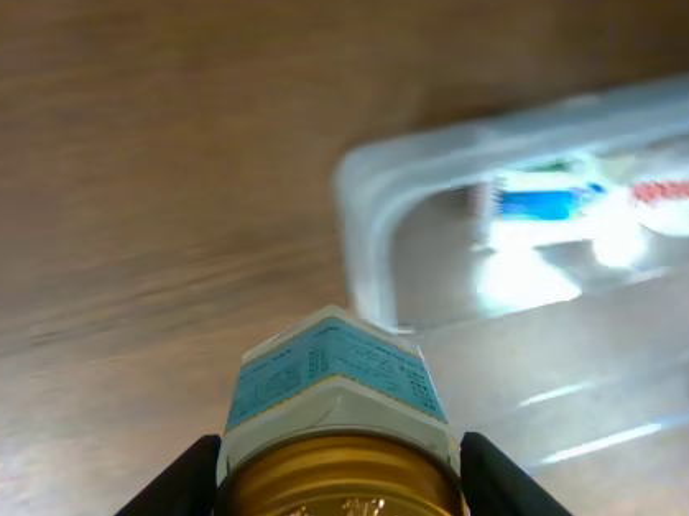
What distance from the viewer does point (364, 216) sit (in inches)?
10.55

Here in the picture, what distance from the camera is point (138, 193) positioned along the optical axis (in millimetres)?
242

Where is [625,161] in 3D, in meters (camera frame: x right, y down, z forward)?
(0.128, -0.044, 0.243)

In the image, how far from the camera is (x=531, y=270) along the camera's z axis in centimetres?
30.0

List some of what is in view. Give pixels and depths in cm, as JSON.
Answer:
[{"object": "gold lid", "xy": [344, 511], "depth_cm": 6.8}]

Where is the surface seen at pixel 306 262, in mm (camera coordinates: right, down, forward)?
(-19, 2, 270)

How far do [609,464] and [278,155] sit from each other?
0.321 m

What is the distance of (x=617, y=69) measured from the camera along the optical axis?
0.268 m

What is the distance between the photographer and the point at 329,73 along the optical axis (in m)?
0.241

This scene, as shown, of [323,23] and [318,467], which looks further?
[323,23]

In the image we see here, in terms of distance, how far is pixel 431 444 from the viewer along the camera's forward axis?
80mm

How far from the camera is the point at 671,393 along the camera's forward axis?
0.362 meters

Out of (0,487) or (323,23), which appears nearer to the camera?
(323,23)

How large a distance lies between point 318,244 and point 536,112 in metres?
0.127

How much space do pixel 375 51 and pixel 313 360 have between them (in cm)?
18.7

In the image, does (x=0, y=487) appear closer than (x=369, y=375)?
No

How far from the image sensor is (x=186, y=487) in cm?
7.3

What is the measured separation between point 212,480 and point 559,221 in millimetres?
210
